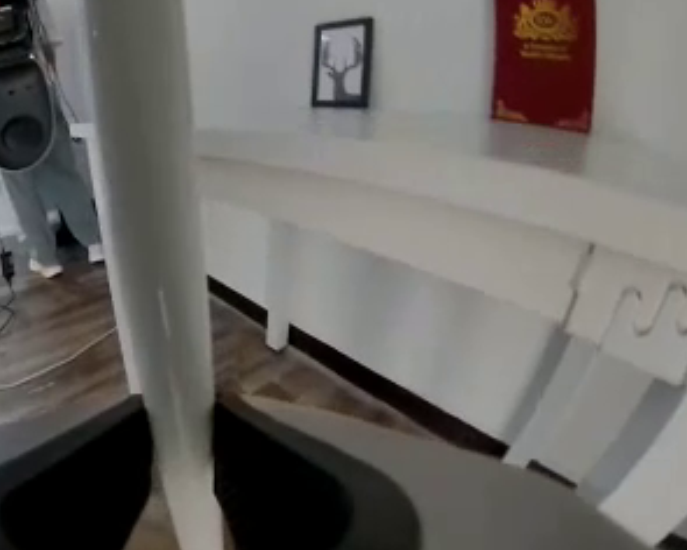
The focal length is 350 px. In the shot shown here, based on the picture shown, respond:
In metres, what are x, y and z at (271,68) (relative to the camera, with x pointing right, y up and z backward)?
(-0.161, 0.563, -0.865)

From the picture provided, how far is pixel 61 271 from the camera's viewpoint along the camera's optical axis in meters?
1.291

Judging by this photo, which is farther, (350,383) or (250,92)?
(350,383)

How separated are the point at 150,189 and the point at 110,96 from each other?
0.86 inches

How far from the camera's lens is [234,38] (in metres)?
0.883

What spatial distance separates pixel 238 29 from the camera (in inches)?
33.89

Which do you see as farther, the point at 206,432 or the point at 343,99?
the point at 343,99

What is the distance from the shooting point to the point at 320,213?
0.242m

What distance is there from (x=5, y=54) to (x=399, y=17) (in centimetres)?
130.9

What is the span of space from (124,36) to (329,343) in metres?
1.075

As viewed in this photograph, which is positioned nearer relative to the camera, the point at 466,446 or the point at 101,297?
the point at 466,446

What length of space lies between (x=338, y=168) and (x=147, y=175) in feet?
0.478

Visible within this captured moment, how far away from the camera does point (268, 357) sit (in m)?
1.134

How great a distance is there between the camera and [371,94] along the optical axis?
76.7 centimetres

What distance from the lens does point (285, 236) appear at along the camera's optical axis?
1.022 m

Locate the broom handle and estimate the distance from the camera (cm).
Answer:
[136, 108], 5.6 cm

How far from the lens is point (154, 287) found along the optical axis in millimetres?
76

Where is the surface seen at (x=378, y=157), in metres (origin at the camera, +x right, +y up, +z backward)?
(0.020, 0.059, -0.183)
